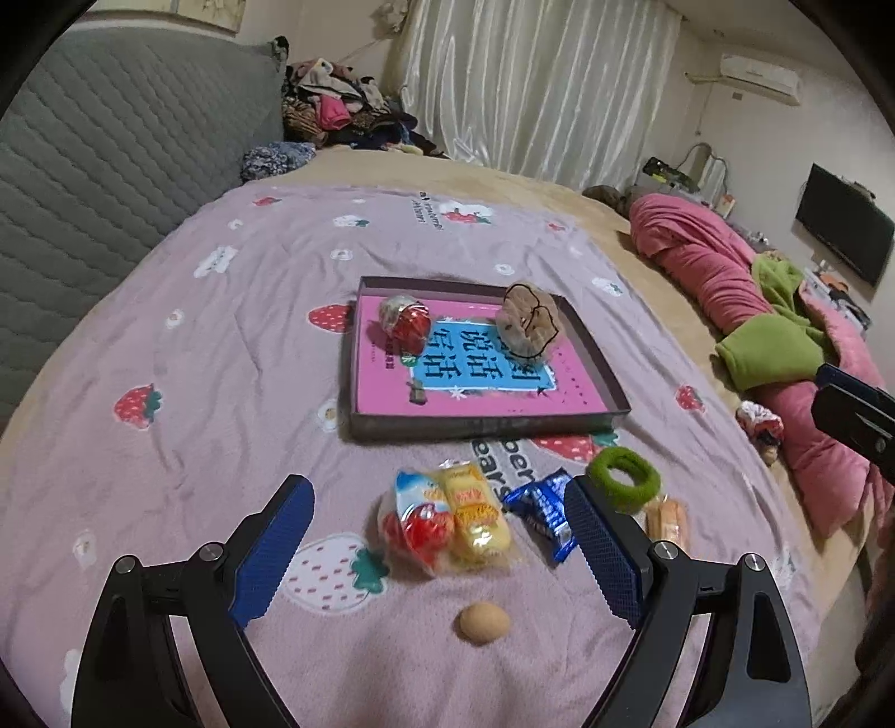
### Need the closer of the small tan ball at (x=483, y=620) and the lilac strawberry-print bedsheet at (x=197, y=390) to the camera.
the small tan ball

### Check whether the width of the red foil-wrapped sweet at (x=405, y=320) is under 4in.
yes

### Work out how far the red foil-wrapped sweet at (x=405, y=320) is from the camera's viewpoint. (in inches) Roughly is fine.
14in

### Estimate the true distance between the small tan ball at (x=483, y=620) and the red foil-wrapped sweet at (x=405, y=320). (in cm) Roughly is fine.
30cm

